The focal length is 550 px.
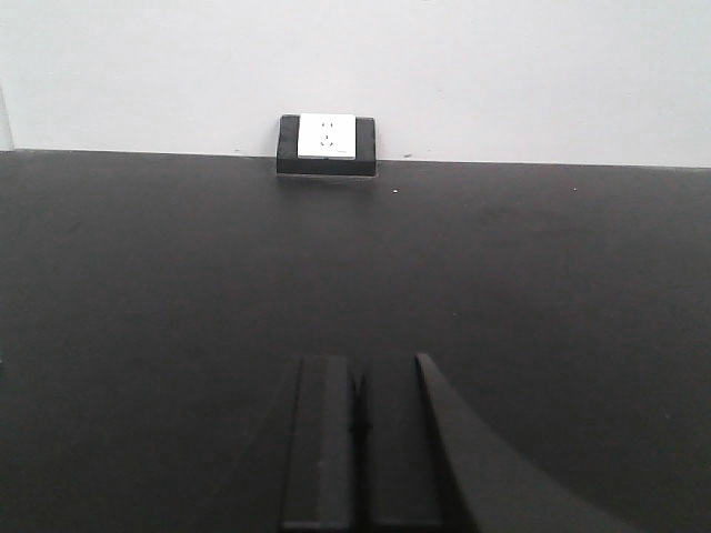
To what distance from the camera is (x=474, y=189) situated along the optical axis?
76.9 cm

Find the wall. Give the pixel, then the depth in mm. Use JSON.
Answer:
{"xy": [328, 61], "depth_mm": 824}

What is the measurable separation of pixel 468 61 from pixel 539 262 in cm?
39.4

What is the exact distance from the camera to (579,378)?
402mm

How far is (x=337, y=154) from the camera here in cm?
80.1

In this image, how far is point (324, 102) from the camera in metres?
0.85

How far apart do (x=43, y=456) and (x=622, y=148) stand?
88.2cm

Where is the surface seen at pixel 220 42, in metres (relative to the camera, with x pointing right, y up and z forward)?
(-0.199, 0.304, 0.810)

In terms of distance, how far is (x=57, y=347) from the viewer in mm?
418

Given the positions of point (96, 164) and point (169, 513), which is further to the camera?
point (96, 164)

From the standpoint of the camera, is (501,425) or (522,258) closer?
(501,425)

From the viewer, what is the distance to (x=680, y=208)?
0.72 m

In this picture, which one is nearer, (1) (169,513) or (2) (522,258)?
(1) (169,513)

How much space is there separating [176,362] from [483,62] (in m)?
0.65

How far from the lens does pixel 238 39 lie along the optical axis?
0.81 meters

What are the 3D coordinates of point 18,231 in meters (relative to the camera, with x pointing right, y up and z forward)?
(-0.366, 0.019, 0.599)

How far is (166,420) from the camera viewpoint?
355 millimetres

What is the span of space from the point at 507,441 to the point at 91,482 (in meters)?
0.25
